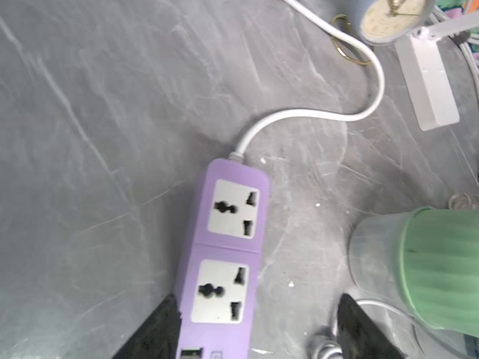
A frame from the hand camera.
sideways offset of the adapter at x=218, y=271 from fingertips ... 2.8 centimetres left
the adapter at x=218, y=271 range from camera ... 15.2 centimetres
